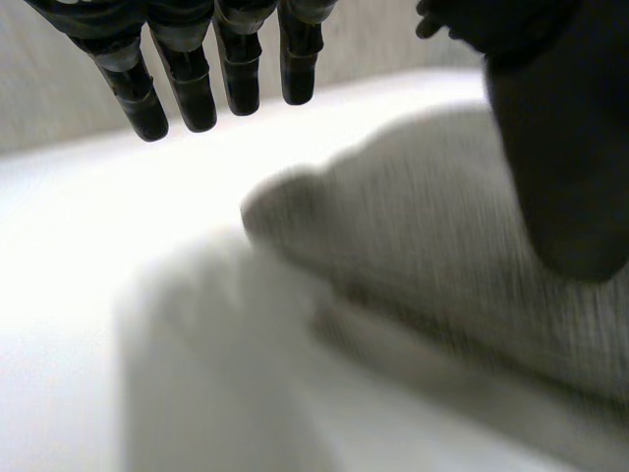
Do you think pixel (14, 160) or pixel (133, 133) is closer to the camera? Pixel (14, 160).
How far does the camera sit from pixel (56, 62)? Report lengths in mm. About 556 millimetres.
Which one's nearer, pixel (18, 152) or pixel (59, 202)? Pixel (59, 202).
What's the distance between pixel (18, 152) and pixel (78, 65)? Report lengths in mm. About 159 millimetres.
